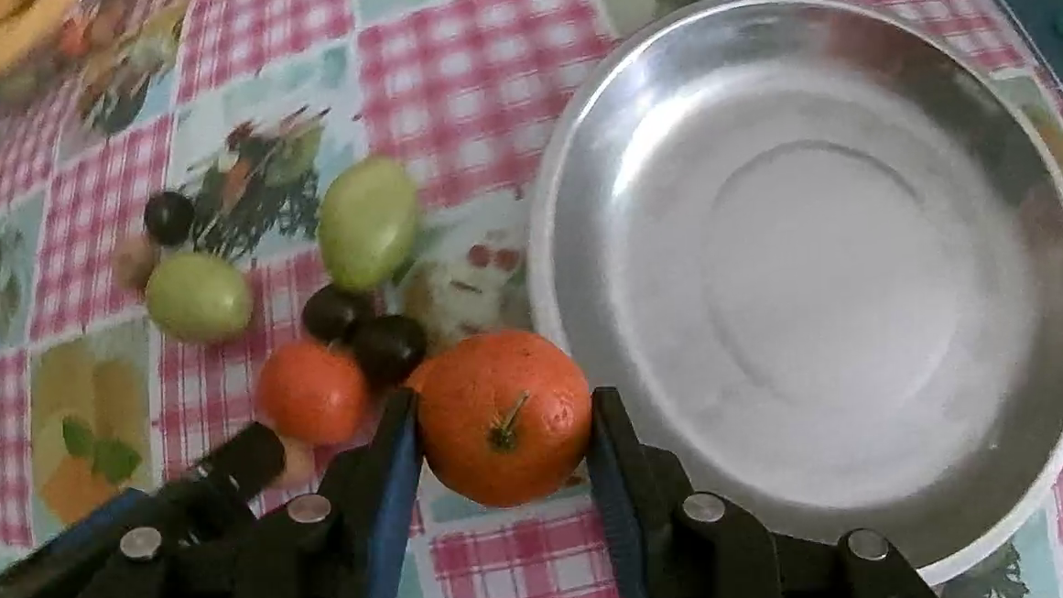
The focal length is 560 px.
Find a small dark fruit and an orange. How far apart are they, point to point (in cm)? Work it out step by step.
Small dark fruit: at (330, 314), depth ≈ 20.2 cm
Orange: at (503, 400), depth ≈ 10.3 cm
Offset across the image ≈ 6.4 cm
Depth offset = 20.2 - 10.3 = 9.9 cm
Total distance = sqrt(offset across the image^2 + depth offset^2) = sqrt(6.4^2 + 9.9^2) = 11.8 cm
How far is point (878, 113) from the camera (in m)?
0.207
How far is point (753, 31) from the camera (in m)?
0.212
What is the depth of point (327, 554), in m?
0.070
